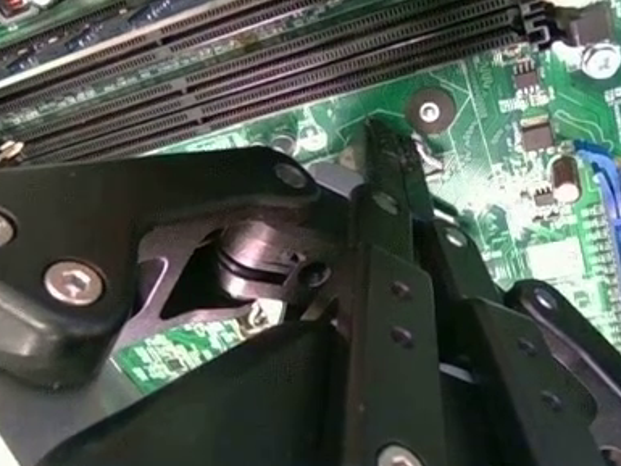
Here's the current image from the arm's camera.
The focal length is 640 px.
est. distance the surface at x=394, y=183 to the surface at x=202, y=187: 43mm
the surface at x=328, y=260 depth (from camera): 115mm
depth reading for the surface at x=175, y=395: 73mm
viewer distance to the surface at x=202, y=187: 104mm
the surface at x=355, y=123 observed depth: 157mm
